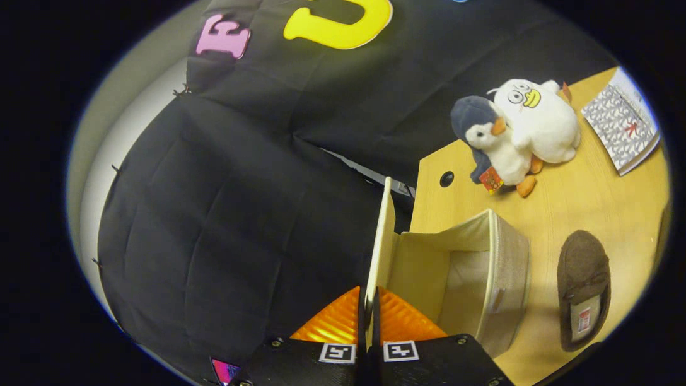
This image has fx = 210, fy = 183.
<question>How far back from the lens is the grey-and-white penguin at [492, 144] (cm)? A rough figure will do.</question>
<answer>That's 26 cm.</answer>
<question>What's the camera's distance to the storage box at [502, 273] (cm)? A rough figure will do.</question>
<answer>17 cm from the camera.</answer>
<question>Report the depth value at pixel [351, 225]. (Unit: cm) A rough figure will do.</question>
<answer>That's 95 cm.</answer>
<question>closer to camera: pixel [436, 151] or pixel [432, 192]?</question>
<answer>Pixel [432, 192], I think.</answer>
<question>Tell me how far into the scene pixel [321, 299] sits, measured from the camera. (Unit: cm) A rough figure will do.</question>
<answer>I'd estimate 82 cm.</answer>
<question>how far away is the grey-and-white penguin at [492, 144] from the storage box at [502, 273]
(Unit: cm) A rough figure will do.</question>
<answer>Close to 22 cm.</answer>
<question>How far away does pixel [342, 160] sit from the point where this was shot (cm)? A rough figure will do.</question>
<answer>Depth: 108 cm.</answer>
